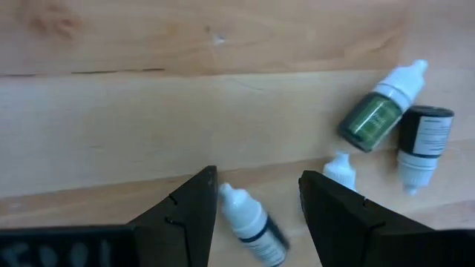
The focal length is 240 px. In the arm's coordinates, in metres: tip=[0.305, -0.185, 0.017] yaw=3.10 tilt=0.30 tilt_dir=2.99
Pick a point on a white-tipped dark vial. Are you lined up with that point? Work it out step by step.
White-tipped dark vial: pixel (251, 223)
Spot straight below the gripper: (255, 169)
Gap right in the image ≈ -0.007 m
Gap up in the image ≈ -0.019 m
Image right, in the arm's axes = (cos(yaw), sin(yaw)) = (cos(3.10), sin(3.10)) = (-0.999, 0.042)
Image up, in the arm's axes = (-sin(yaw), cos(yaw)) = (-0.042, -0.999)
Move = gap right × image right + gap up × image up = -0.007 × (-0.999, 0.042) + (-0.019) × (-0.042, -0.999) = (0.008, 0.019) m
Target = tip + move = (0.305, -0.185) + (0.008, 0.019) = (0.313, -0.166) m
Length of the move = √(0.008² + 0.019²) = 0.021 m
Lined up (within 0.02 m)? 0.021 ≥ 0.02, so no
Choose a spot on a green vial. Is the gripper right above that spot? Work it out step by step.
Green vial: pixel (378, 109)
Spot straight below the gripper: (255, 169)
Gap right in the image ≈ 0.051 m
Gap up in the image ≈ 0.029 m
Image right, in the arm's axes = (cos(yaw), sin(yaw)) = (cos(3.10), sin(3.10)) = (-0.999, 0.042)
Image up, in the arm's axes = (-sin(yaw), cos(yaw)) = (-0.042, -0.999)
Move = gap right × image right + gap up × image up = 0.051 × (-0.999, 0.042) + 0.029 × (-0.042, -0.999) = (-0.052, -0.027) m
Target = tip + move = (0.305, -0.185) + (-0.052, -0.027) = (0.253, -0.212) m
Length of the move = √((-0.052)² + (-0.027)²) = 0.059 m
Lined up (within 0.02 m)? 0.059 ≥ 0.02, so no
